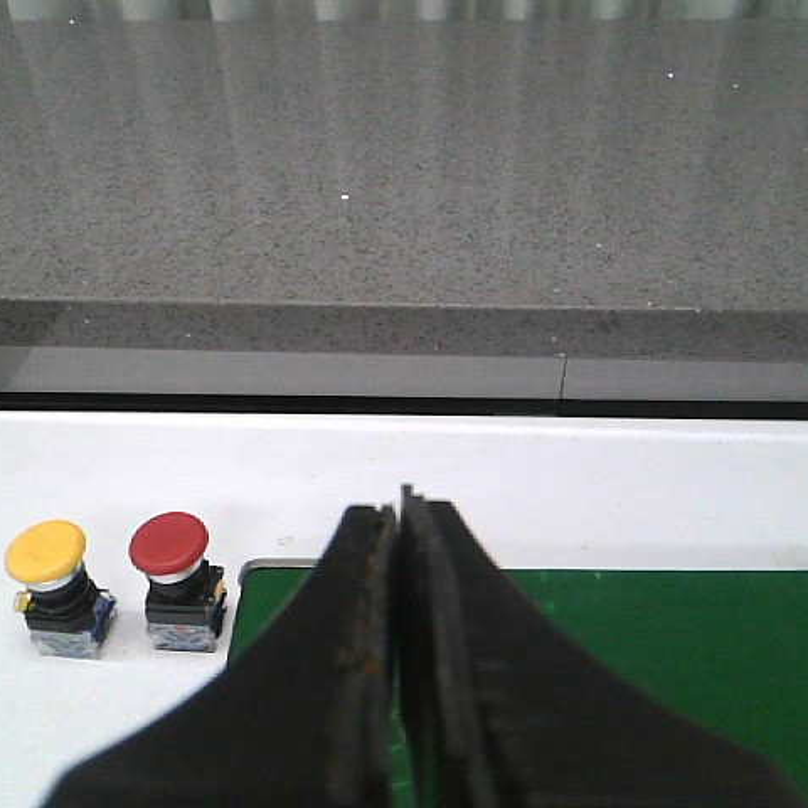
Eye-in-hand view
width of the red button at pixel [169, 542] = 38 mm
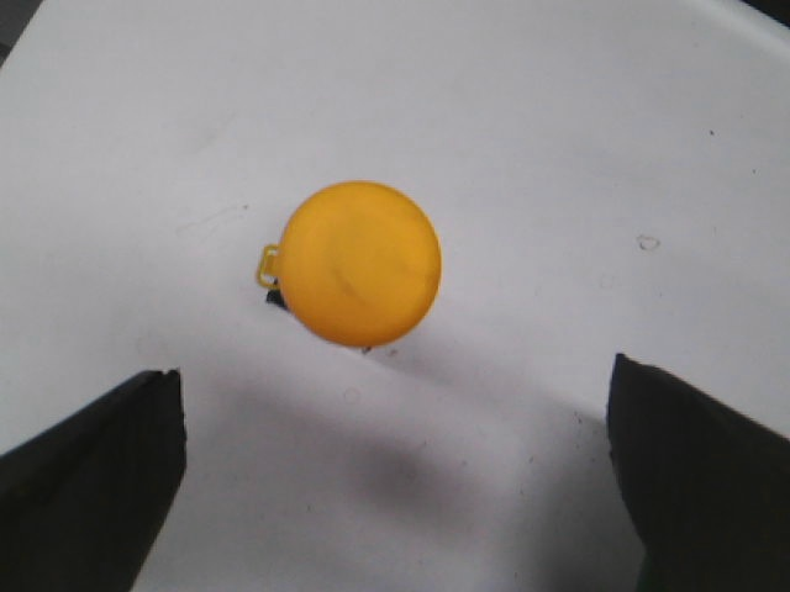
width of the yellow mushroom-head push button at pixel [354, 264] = 38 mm
